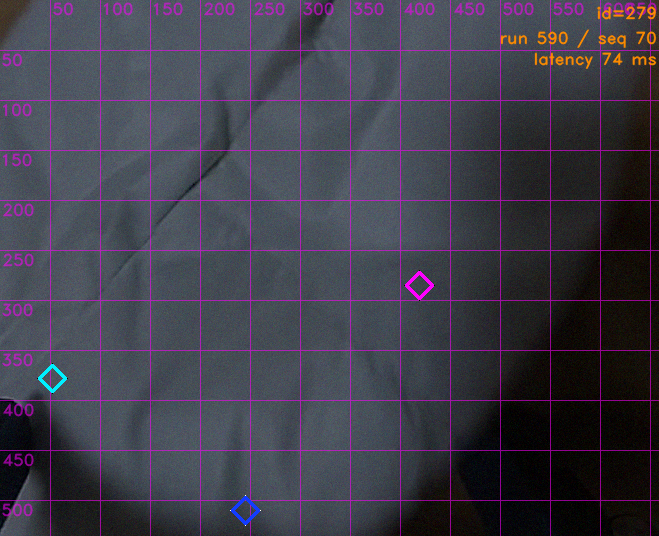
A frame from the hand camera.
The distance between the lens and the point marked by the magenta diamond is 102 mm.
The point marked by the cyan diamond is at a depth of 112 mm.
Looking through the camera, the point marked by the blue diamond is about 100 mm away.
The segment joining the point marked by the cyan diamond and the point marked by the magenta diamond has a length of 75 mm.
